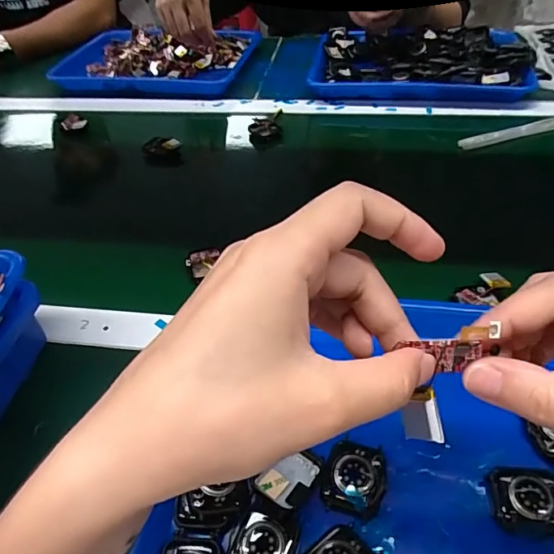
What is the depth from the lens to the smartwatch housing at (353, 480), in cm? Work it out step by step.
Edge pixels: (353, 441), (353, 516)
Physical size parallel to the image plane ≈ 4.8 cm
Size in pixels = 516 − 441 = 75 px
Focal length ≈ 460 px
Distance = focal length × physical size / size in pixels = 460 × 4.8 / 75 = 29.4 cm
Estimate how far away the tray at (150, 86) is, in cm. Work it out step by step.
Edge pixels: (55, 64), (244, 66)
Physical size parallel to the image plane ≈ 34.2 cm
Size in pixels = √((244 − 55)² + (66 − 64)²) = 189 px
Distance = focal length × physical size / size in pixels = 460 × 34.2 / 189 = 83.2 cm
